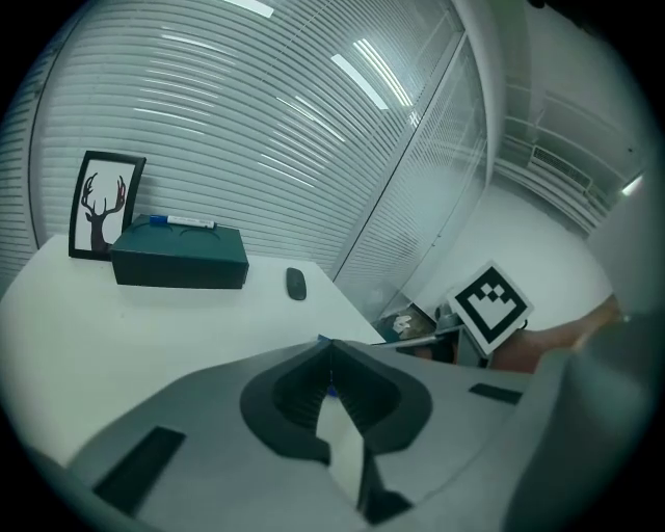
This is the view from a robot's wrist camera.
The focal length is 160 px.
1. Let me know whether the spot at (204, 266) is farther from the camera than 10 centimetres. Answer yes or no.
yes
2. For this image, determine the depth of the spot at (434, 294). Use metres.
The spot at (434, 294) sits about 2.310 metres away.
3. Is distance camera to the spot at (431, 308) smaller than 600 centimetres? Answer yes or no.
yes
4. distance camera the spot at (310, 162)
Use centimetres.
I'd say 37.6 centimetres.
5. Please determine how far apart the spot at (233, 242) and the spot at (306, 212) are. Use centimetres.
About 24.1 centimetres apart.
